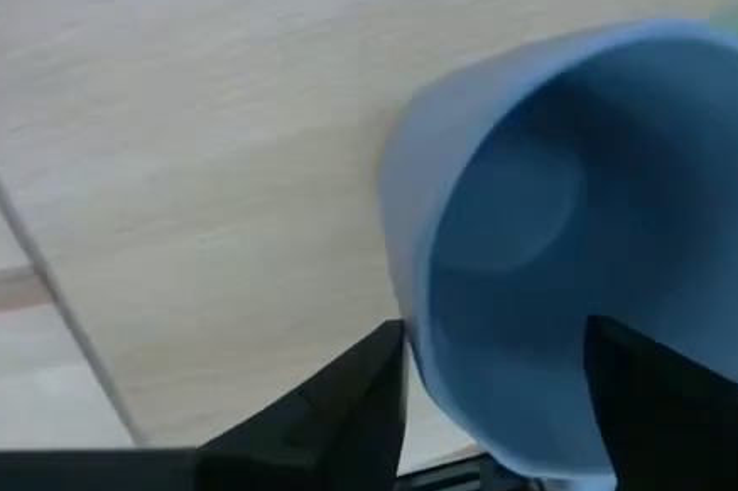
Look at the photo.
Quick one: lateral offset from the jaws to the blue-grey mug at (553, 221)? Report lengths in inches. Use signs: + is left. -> -1.1
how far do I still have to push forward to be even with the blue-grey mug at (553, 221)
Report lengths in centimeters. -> 9.3
